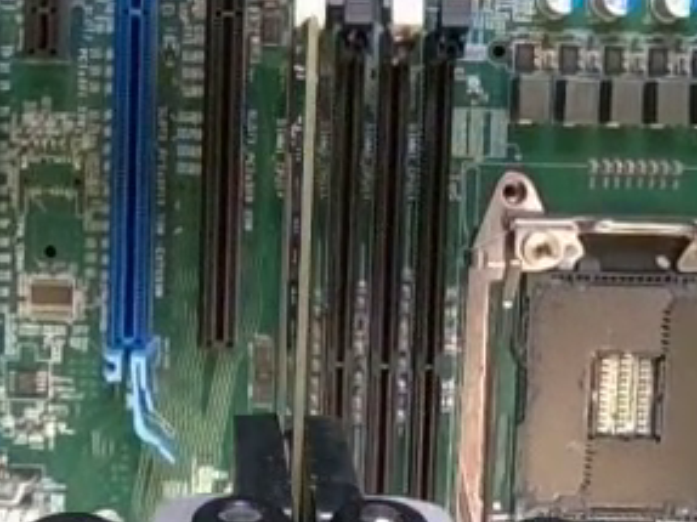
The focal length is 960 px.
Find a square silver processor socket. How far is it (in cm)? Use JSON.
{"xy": [630, 384], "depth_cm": 22.1}
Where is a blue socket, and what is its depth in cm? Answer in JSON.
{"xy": [132, 163], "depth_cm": 21.3}
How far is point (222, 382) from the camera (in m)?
0.223
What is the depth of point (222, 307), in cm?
21.6
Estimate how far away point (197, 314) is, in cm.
21.7
